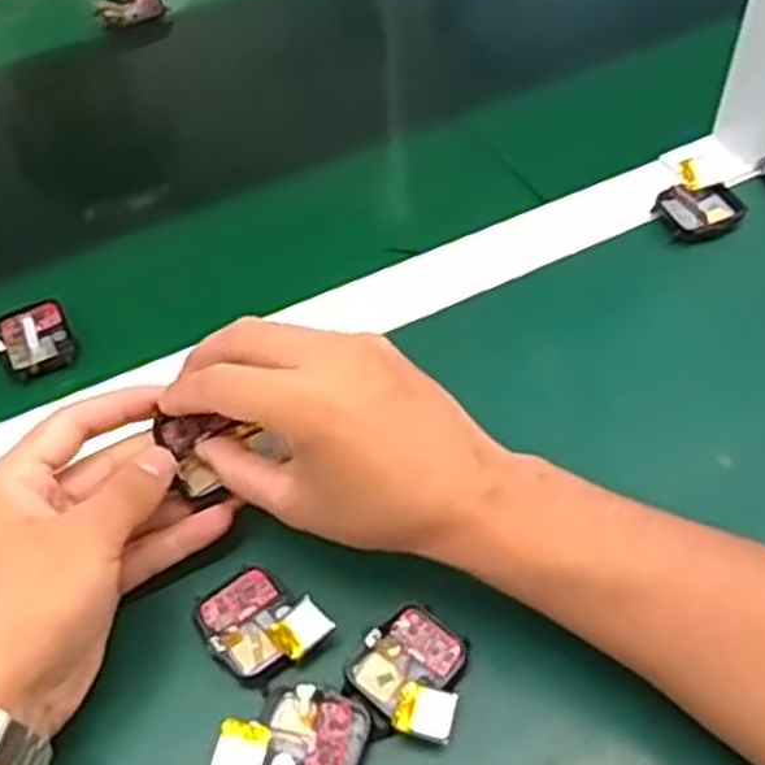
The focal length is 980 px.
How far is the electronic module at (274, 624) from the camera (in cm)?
40.6
